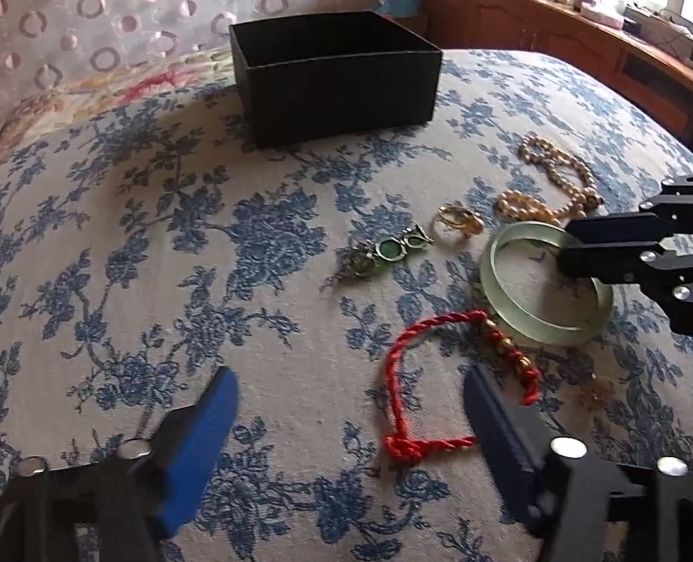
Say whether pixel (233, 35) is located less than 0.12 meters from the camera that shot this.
no
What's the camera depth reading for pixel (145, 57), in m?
1.583
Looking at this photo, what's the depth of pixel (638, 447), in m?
0.118
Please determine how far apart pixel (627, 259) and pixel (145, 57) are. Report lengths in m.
2.191
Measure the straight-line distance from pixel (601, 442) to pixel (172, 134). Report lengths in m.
0.318
